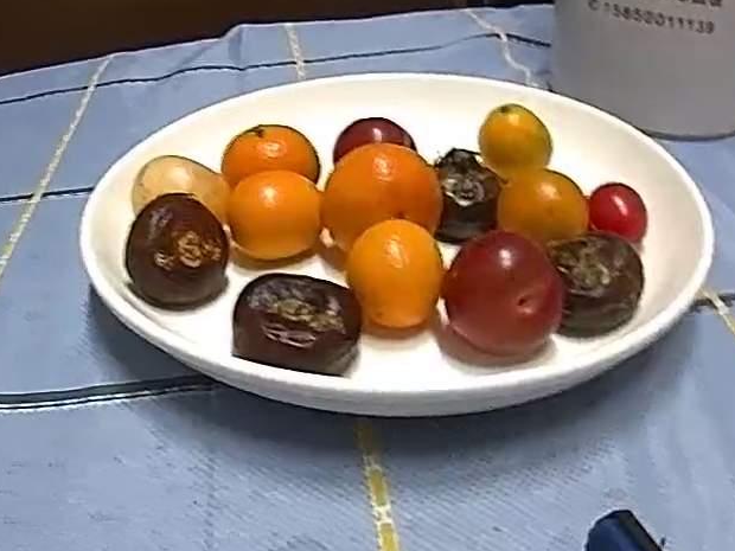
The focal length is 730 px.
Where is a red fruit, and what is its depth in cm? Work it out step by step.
Location: (504, 294)
Endpoints: (476, 349), (530, 241)
Size in pixels = √((530 - 476)² + (349 - 241)²) = 121 px
Physical size ≈ 3.9 cm
Depth = focal length × physical size / size in pixels = 730 × 3.9 / 121 = 23.5 cm
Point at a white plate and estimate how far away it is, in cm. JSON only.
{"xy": [391, 96], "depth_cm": 38.7}
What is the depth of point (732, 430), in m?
0.21
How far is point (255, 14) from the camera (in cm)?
108.9
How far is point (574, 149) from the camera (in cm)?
33.7
